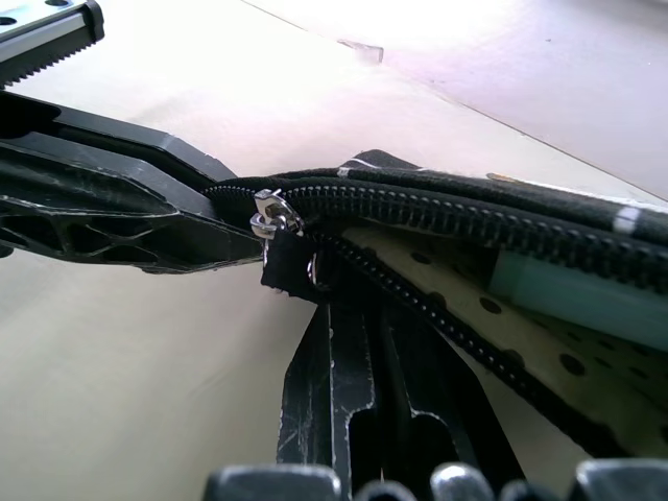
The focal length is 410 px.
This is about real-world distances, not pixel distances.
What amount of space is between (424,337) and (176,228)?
0.171 feet

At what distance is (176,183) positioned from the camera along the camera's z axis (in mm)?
85

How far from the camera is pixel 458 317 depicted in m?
0.060

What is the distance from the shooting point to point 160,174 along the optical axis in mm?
84

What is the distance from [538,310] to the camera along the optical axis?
2.55 inches

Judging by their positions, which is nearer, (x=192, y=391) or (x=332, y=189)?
(x=332, y=189)

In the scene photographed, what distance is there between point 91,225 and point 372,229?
55 millimetres

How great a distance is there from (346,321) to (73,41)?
10.5cm

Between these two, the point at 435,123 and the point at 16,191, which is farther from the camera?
the point at 435,123

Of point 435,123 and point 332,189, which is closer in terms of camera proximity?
point 332,189

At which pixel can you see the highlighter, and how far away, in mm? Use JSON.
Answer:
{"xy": [585, 293], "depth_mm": 58}

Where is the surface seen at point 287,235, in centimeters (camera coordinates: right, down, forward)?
(-0.7, -0.3, 7.2)

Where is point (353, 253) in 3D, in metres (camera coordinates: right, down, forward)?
(0.004, 0.000, 0.069)

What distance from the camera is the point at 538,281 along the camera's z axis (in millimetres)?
60

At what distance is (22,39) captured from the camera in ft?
0.314

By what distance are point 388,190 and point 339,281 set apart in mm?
24

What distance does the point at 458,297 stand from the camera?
6.2 cm

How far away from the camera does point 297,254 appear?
3.06 inches
